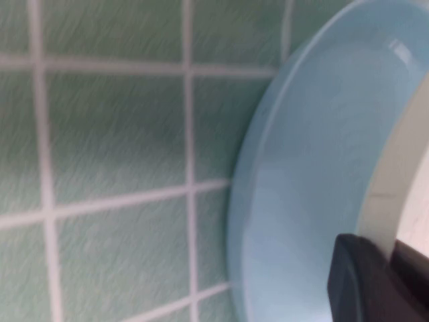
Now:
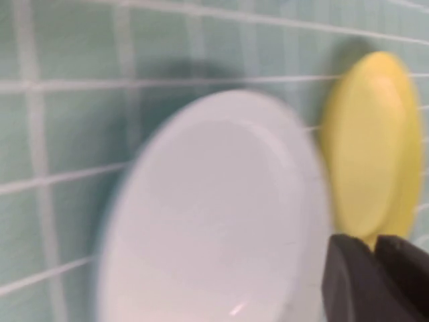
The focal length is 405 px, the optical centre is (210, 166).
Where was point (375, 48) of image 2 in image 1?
out of view
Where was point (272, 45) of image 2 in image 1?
out of view
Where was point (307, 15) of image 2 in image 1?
out of view
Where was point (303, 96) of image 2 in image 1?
out of view
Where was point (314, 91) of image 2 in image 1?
out of view
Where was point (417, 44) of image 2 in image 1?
out of view
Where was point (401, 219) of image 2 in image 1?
out of view
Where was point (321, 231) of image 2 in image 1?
out of view
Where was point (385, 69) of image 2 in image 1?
out of view
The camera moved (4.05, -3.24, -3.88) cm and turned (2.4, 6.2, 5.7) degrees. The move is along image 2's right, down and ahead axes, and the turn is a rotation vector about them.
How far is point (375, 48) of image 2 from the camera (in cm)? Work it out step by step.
In image 1: out of view, so can't triangulate
Depth by eye ~ 40.1 cm
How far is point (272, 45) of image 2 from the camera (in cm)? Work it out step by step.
In image 1: out of view, so can't triangulate
Depth by eye ~ 30.2 cm
